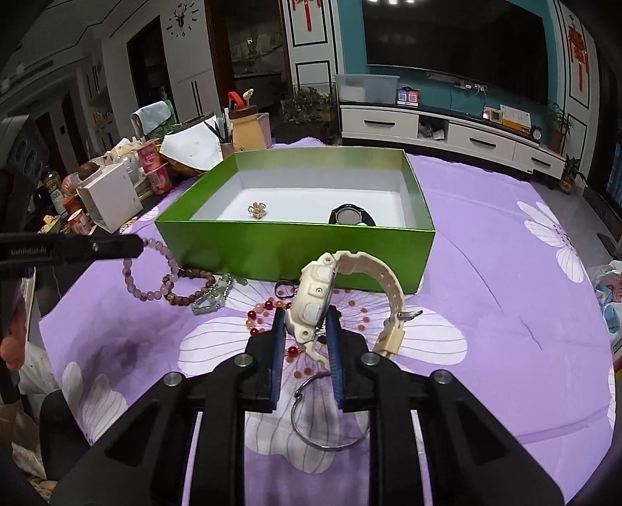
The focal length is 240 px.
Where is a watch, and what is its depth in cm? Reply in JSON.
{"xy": [348, 213], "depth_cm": 27.3}
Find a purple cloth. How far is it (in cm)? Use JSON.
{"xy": [506, 315], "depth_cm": 17.0}
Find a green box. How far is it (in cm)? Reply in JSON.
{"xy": [245, 246], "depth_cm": 21.3}
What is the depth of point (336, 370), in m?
0.077
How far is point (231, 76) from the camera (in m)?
2.075
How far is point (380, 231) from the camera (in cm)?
17.0
